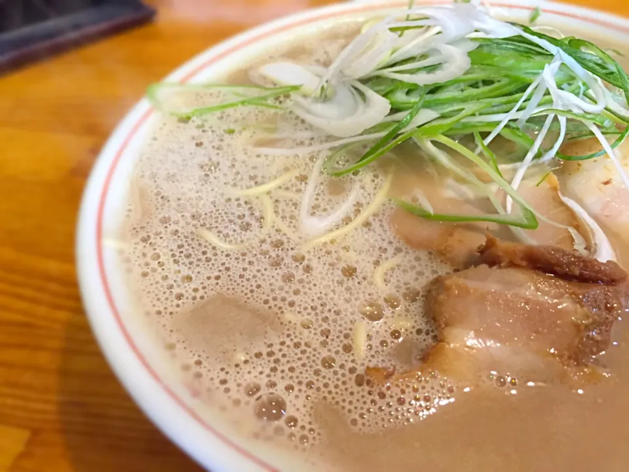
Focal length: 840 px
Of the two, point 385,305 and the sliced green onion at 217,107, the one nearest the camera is point 385,305.
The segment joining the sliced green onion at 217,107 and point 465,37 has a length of 8.2 centimeters.
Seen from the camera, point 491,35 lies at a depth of 27.0 centimeters.
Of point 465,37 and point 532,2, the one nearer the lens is point 465,37.
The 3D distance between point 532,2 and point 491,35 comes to 6.1 centimeters.
